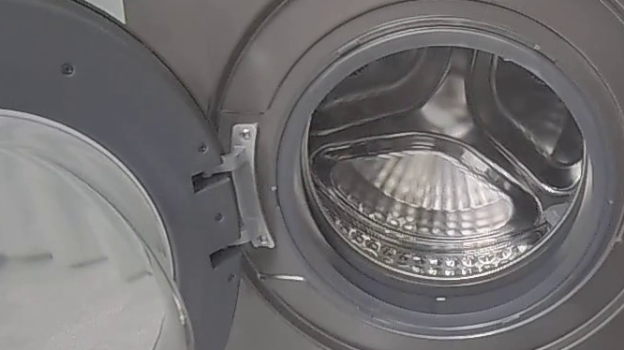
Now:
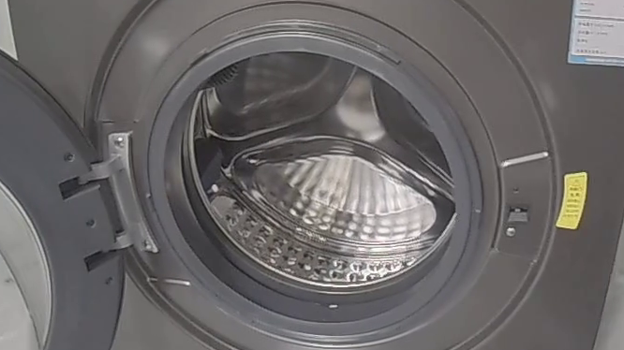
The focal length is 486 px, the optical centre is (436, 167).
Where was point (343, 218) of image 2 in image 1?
[426, 215]
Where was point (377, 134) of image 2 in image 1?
[462, 130]
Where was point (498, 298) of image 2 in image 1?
[616, 285]
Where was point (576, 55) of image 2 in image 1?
out of view
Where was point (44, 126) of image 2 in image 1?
[180, 115]
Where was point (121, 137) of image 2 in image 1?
[246, 128]
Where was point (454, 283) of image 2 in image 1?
[579, 271]
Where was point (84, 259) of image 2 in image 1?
[210, 255]
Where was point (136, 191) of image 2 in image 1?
[257, 185]
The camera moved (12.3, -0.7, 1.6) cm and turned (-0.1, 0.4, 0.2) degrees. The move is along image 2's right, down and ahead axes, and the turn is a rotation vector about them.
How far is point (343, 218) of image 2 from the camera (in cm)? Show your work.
Same point in image 1: (426, 215)
Lens distortion: small
Without the rotation = (426, 215) rotated by (0.1, -0.4, -0.2) degrees = (423, 214)
Parallax in x = 423 - 343 = 80 px
Pixels from centre = 423 - 436 = -13 px
Depth = (focal length · move right - pixels from centre · move ahead) / parallax = (486 · 12.3 - (-13) · 1.6) / 80 = (5977.8 - (-20.8)) / 80 = 5998.6 / 80 = 75.0 cm
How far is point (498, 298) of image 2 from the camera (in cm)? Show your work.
Same point in image 1: (616, 285)
Lens distortion: too large to triangulate
Estimated depth ≈ 46.5 cm
